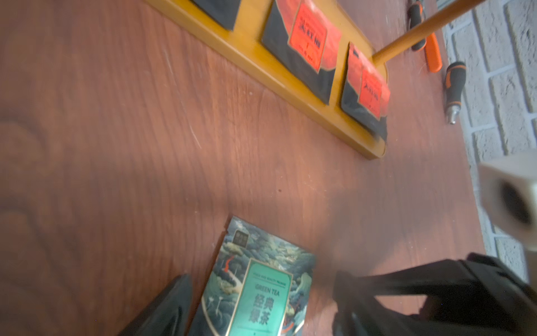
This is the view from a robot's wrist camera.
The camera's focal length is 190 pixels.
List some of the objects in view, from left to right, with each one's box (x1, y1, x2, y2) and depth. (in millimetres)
1. red black tea packet: [262, 0, 341, 105]; 161 mm
2. red black tea packet: [341, 43, 390, 141]; 202 mm
3. orange black tool: [408, 0, 426, 51]; 348 mm
4. orange black tool: [425, 33, 442, 73]; 379 mm
5. orange black tool: [445, 61, 466, 124]; 417 mm

